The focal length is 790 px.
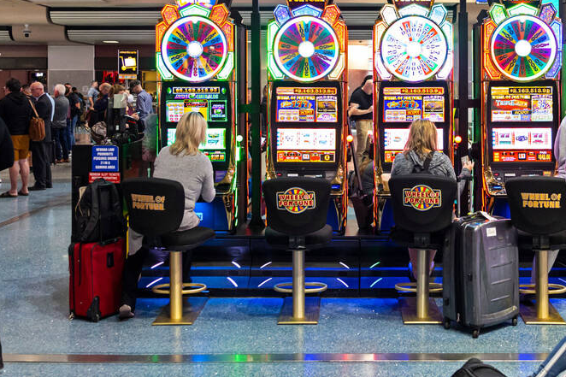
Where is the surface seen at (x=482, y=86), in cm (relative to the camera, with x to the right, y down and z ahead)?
(156, -79, 602)

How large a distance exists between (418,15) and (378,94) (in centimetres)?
69

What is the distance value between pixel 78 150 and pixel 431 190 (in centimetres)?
234

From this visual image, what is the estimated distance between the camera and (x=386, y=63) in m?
6.01

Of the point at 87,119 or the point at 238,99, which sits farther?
the point at 87,119

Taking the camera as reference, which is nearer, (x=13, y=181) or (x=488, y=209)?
(x=488, y=209)

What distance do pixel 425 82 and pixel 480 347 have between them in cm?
233

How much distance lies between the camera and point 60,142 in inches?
607

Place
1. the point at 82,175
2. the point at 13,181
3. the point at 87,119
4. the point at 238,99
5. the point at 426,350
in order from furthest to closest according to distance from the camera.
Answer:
the point at 87,119 → the point at 13,181 → the point at 238,99 → the point at 82,175 → the point at 426,350

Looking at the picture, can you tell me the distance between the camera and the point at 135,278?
17.8ft

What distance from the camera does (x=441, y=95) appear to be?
600 centimetres

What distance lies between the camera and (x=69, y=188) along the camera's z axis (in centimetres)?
1165

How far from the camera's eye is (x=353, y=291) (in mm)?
5596

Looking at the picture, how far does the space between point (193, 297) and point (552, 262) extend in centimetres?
251

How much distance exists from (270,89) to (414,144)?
1454 millimetres

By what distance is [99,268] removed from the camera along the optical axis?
16.8 feet

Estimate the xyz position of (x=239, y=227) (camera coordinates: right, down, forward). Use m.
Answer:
(-0.34, 0.31, 6.36)

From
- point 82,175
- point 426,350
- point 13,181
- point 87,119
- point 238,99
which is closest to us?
point 426,350

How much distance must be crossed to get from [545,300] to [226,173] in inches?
102

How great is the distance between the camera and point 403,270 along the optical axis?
569cm

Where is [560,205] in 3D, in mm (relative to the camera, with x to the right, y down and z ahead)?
(1675, 107, 4652)

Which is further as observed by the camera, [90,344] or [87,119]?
[87,119]

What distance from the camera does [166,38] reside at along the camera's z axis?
245 inches
